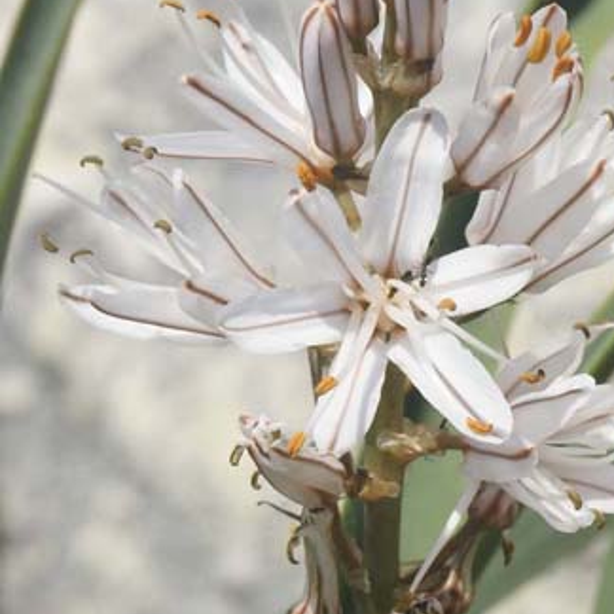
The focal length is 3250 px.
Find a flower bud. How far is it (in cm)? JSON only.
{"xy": [330, 82], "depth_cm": 28.2}
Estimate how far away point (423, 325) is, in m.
0.284
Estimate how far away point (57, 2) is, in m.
0.361
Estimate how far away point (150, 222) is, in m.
0.299
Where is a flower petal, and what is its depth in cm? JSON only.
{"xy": [406, 194], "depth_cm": 28.0}
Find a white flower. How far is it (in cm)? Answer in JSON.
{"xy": [387, 294], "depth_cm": 28.4}
